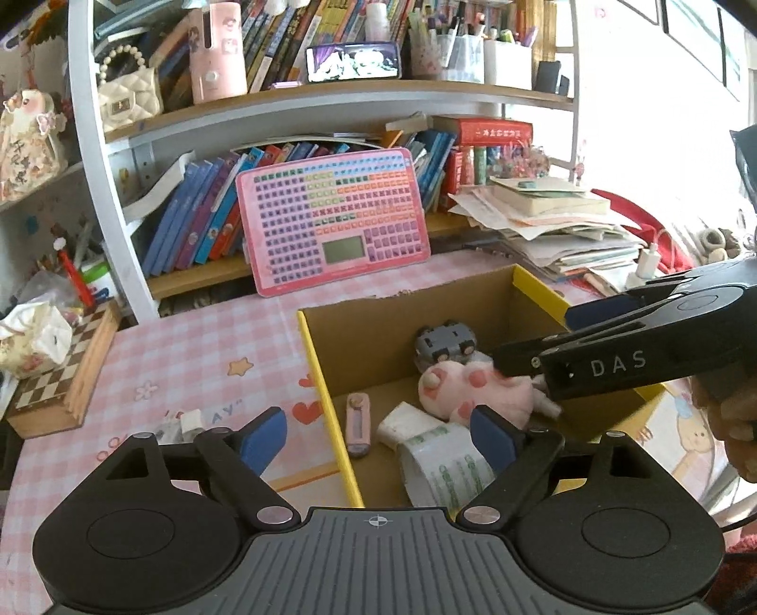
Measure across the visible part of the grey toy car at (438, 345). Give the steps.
Actual size ≈ 6.4 cm
Opposite edges: (414, 350), (476, 339)
Apparent size = √((476 - 414)² + (350 - 339)²) = 63 px
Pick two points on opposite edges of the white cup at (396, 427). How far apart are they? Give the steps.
Actual size ≈ 4.9 cm
Opposite edges: (377, 438), (424, 412)
Apparent size = √((424 - 377)² + (438 - 412)²) = 54 px
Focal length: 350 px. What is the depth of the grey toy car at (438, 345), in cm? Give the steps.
Depth = focal length × actual size / apparent size = 350 × 6.4 / 63 = 35.6 cm
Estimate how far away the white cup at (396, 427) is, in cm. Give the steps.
Depth = focal length × actual size / apparent size = 350 × 4.9 / 54 = 31.8 cm
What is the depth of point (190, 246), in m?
0.574
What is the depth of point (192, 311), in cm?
54.2
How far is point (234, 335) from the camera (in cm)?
48.3
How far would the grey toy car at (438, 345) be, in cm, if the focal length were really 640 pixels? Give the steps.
Depth = focal length × actual size / apparent size = 640 × 6.4 / 63 = 65.0 cm
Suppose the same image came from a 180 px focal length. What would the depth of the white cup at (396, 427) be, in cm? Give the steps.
Depth = focal length × actual size / apparent size = 180 × 4.9 / 54 = 16.3 cm
